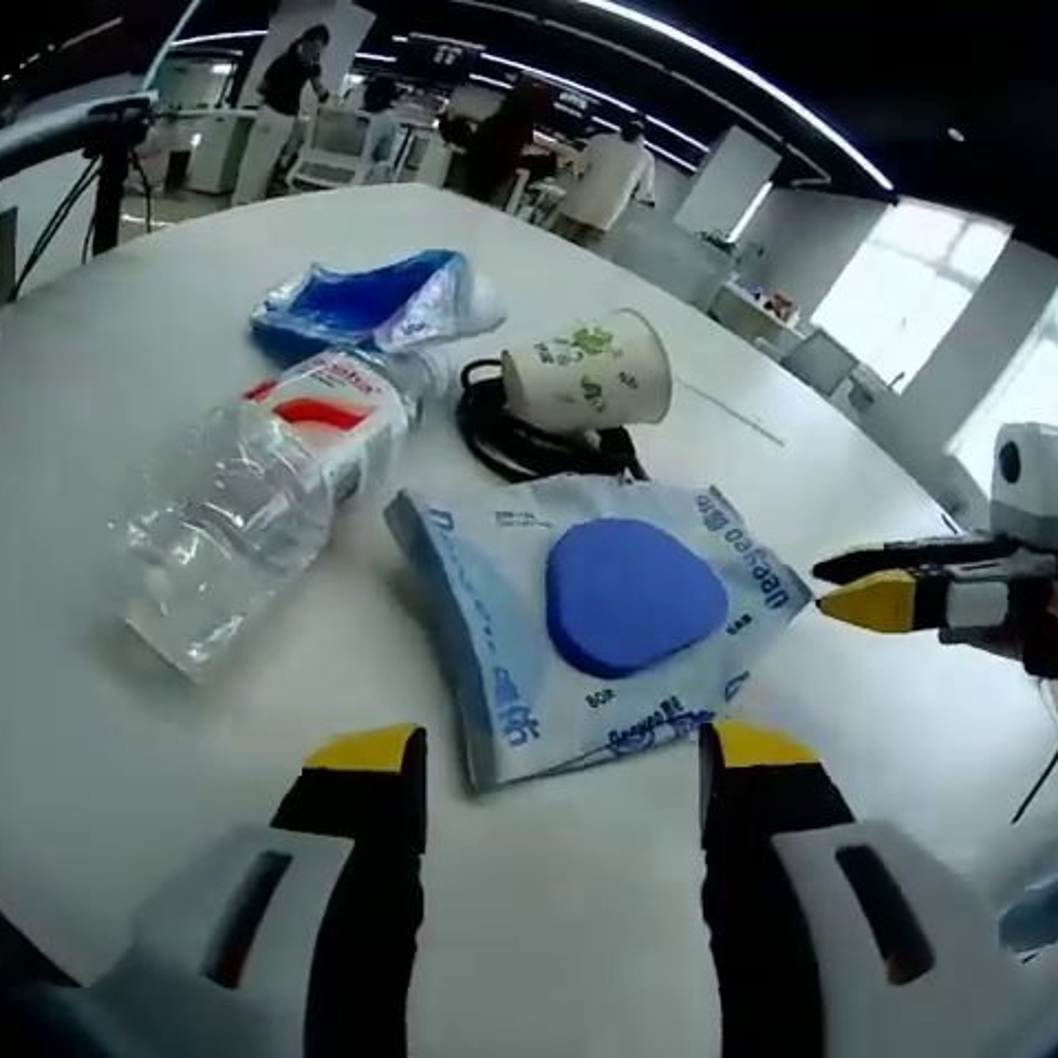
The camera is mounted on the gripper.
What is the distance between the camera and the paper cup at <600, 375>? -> 23.1 centimetres or so.
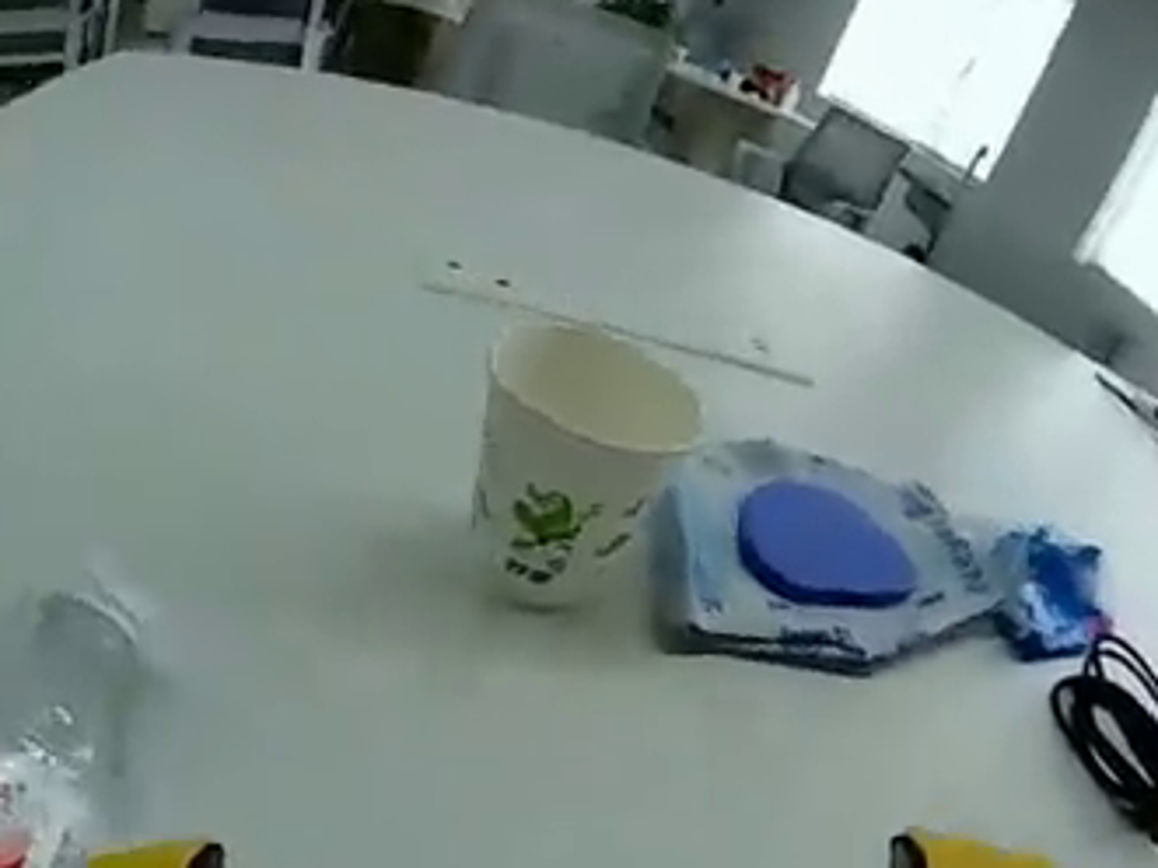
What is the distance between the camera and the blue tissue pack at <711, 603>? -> 28.3 centimetres or so.
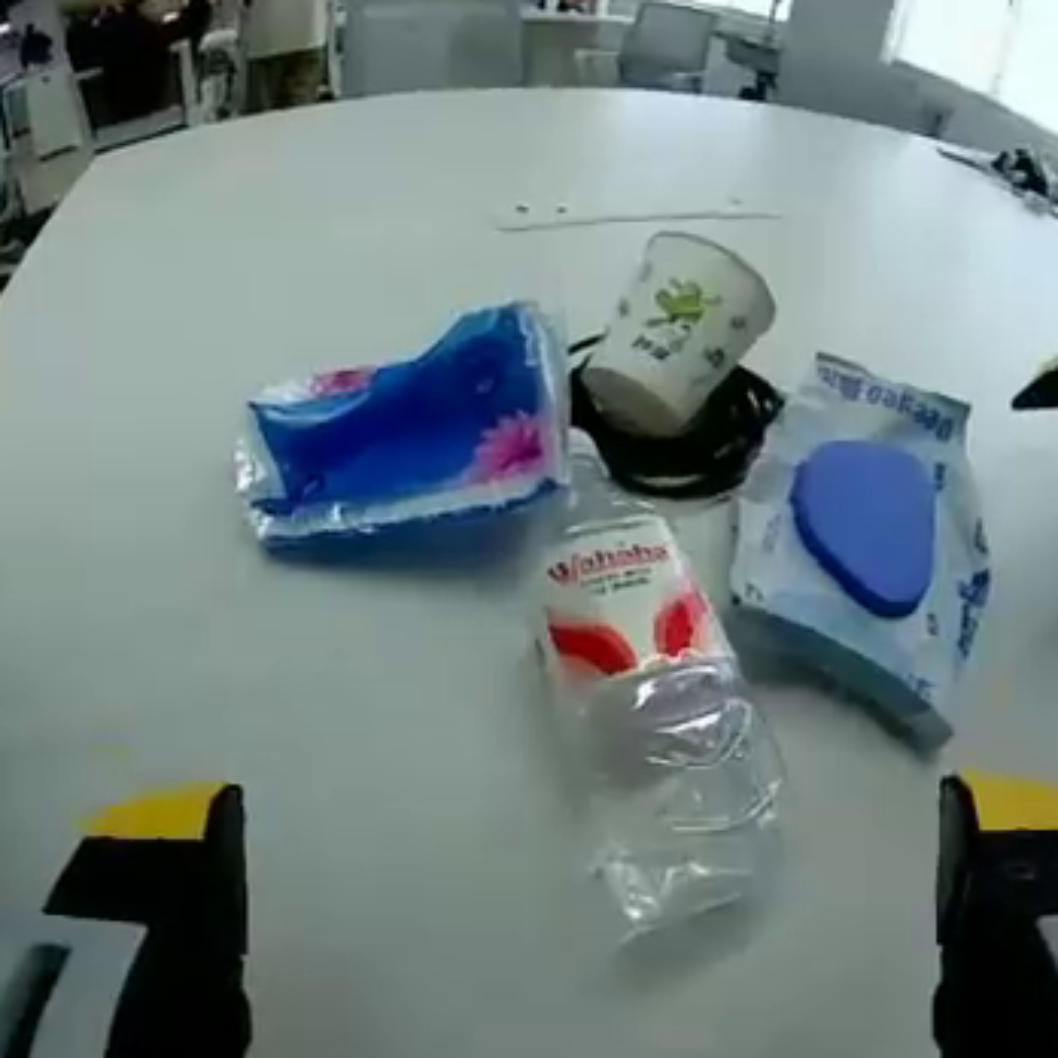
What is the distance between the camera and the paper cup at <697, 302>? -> 27.1 centimetres or so.
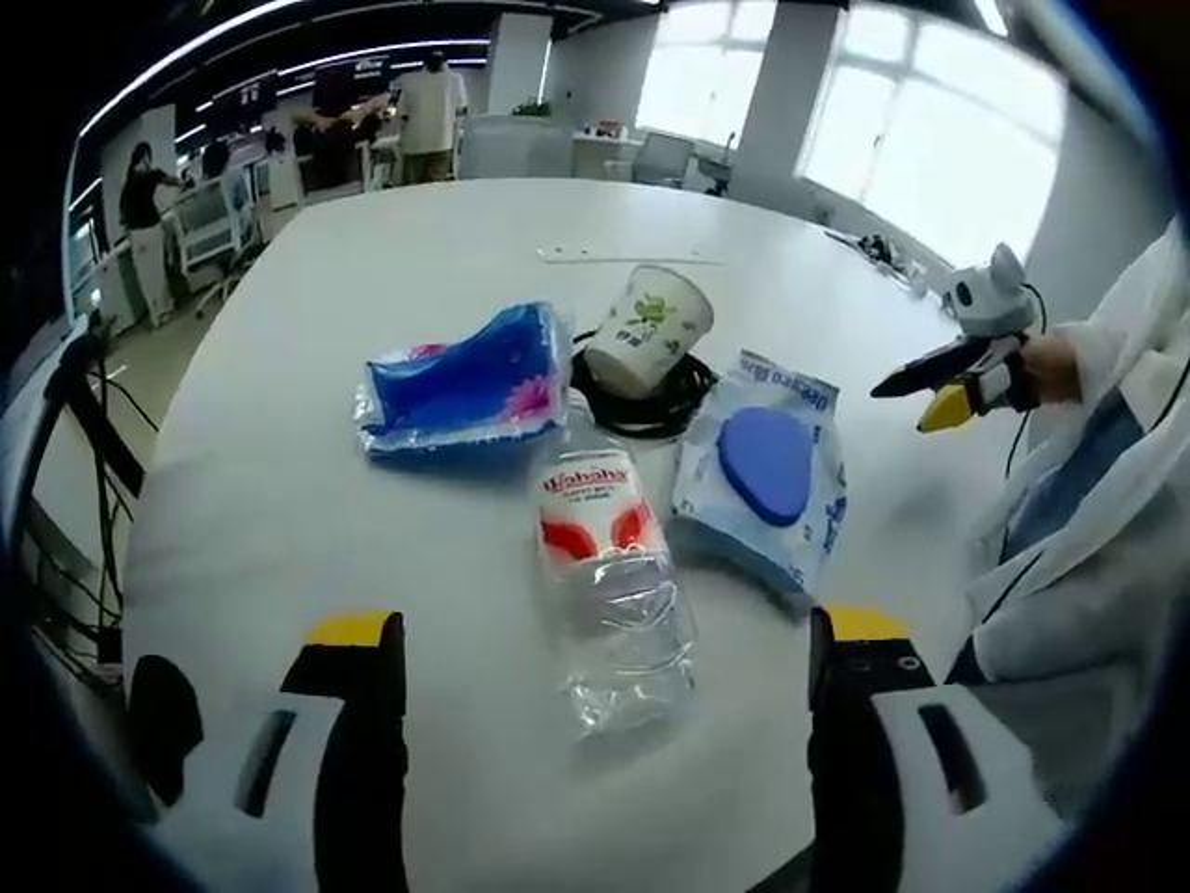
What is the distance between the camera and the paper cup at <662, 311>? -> 25.0 centimetres or so.
